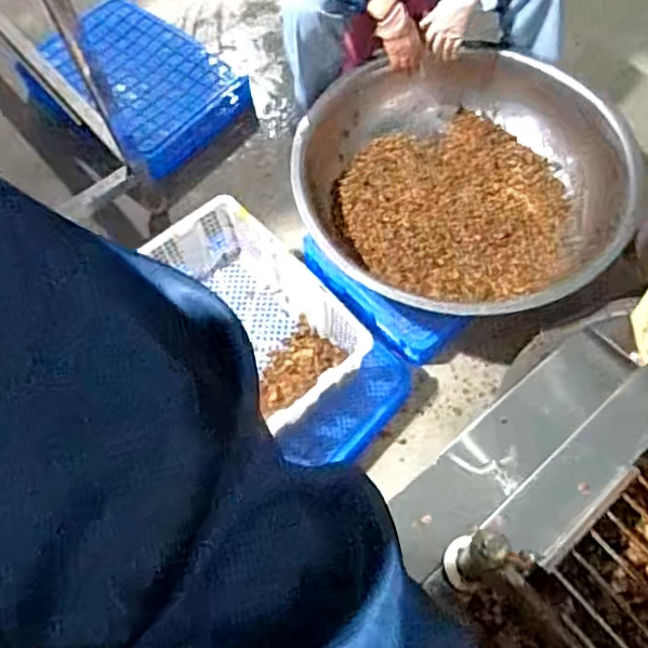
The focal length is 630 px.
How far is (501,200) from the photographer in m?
1.45

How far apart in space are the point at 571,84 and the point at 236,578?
60.96 inches

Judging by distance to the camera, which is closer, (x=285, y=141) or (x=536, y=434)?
(x=536, y=434)

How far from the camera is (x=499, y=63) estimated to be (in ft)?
4.90

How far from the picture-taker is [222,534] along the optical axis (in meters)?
0.19

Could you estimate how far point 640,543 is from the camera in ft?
1.86

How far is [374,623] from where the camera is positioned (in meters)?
0.20

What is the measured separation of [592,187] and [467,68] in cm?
41.9

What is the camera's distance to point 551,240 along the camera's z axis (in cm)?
142.2

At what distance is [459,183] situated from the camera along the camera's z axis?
149.1cm

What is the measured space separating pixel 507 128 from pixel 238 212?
702mm

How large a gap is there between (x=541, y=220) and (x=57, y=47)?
56.68 inches

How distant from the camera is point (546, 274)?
54.27 inches

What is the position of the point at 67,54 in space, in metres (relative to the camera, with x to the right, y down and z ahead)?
(-0.736, -0.776, 1.835)

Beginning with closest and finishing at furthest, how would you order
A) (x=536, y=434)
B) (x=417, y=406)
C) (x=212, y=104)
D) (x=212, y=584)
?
(x=212, y=584)
(x=536, y=434)
(x=417, y=406)
(x=212, y=104)

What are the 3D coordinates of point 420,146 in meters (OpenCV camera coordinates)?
(0.243, -0.448, 1.572)

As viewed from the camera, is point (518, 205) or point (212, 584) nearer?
point (212, 584)

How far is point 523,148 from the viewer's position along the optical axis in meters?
1.54

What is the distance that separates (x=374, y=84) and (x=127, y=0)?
37.04 inches

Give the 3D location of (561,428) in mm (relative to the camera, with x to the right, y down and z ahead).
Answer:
(228, 100, 600)

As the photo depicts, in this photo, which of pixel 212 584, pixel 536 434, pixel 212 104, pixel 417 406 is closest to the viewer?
pixel 212 584

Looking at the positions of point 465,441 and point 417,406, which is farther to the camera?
point 417,406

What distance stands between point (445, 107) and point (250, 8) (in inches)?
33.90
